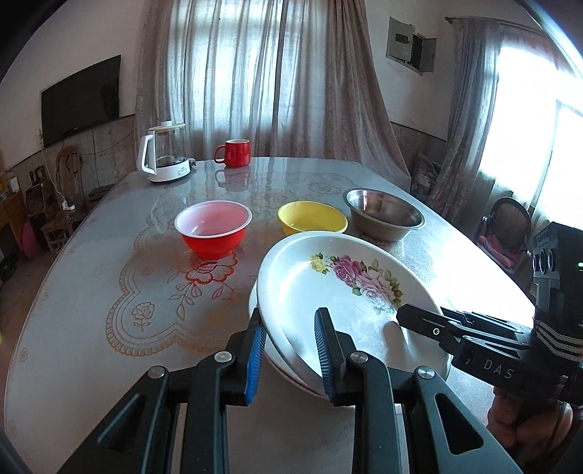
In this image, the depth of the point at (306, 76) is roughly 139cm.
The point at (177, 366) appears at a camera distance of 18cm.
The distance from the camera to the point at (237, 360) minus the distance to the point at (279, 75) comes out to -128cm.
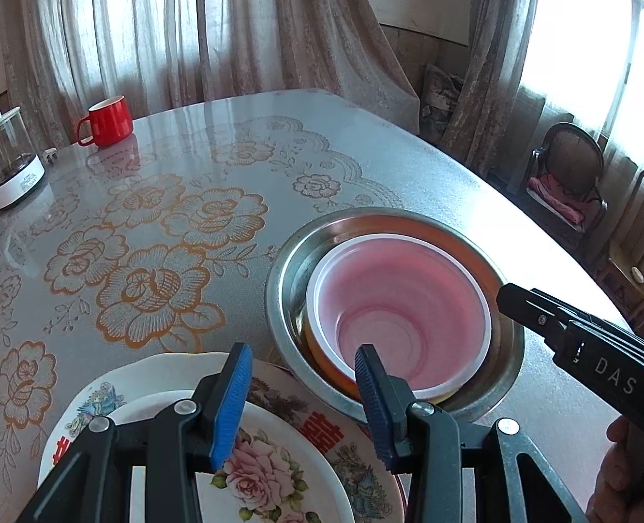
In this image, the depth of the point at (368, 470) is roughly 12cm.
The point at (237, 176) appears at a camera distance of 36cm.
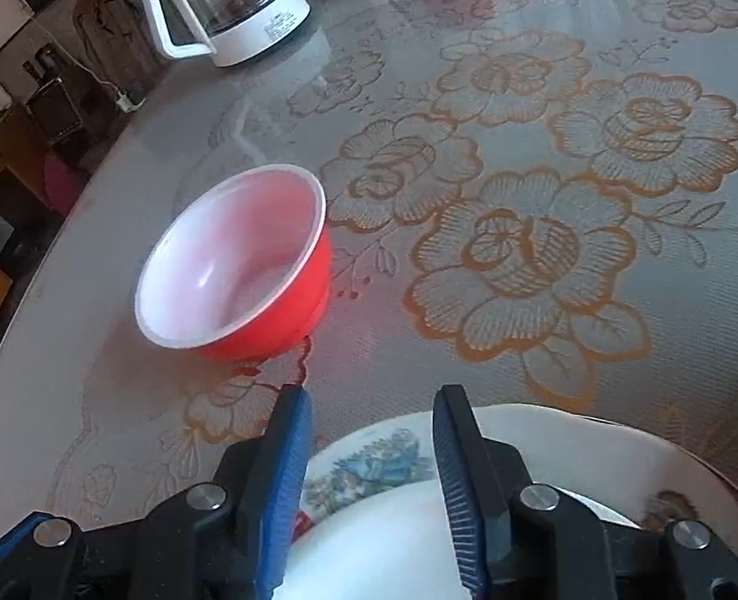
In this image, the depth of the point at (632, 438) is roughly 13cm.
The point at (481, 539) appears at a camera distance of 8cm.
